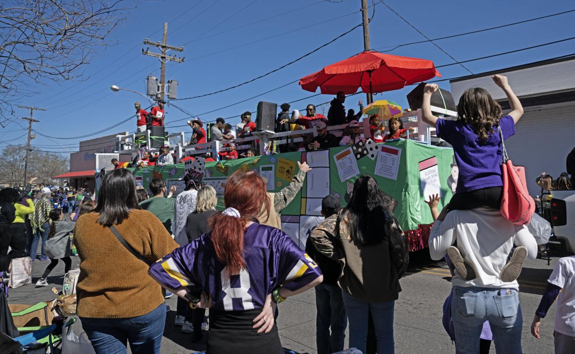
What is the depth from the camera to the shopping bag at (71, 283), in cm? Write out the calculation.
Opposite edges: (73, 269), (68, 295)
True span parallel to the image plane ≈ 29.1 cm
Apparent span = √((73 - 68)² + (295 - 269)²) = 26 px
Focal length ≈ 420 px
Distance = focal length × true span / apparent span = 420 × 29.1 / 26 = 470.1 cm
